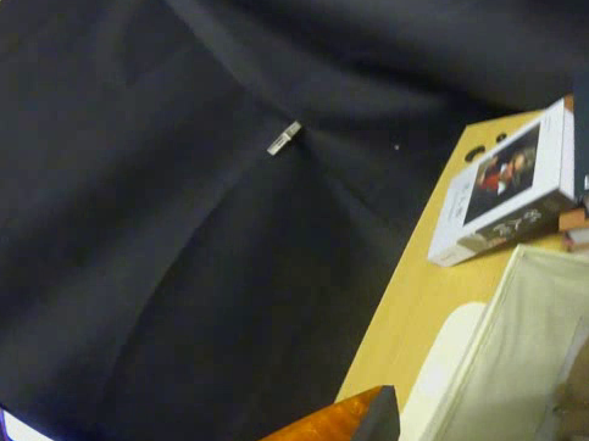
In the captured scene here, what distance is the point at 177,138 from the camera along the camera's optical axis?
0.924 m

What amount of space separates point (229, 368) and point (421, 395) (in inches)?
21.54

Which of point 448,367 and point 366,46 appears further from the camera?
point 366,46

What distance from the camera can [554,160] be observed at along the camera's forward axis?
369mm

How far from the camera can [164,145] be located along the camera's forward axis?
2.974 feet

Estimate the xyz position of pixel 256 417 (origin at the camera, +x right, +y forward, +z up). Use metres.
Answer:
(-0.152, 0.905, -0.538)

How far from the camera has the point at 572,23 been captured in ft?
1.584

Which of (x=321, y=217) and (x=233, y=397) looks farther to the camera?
(x=321, y=217)

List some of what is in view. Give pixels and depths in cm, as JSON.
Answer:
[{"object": "white book", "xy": [505, 186], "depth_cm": 45.6}]

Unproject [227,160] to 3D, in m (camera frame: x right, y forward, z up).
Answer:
(-0.174, 0.974, 0.161)

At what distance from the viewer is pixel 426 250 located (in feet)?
2.202

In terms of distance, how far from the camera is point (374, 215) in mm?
1124

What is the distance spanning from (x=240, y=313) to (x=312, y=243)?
0.276 metres

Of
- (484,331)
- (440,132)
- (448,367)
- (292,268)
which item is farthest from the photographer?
(292,268)

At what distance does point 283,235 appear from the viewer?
1.008m

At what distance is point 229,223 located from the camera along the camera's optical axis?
0.960m

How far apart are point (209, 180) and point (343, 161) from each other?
1.175ft

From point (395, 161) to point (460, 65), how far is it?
0.373 metres
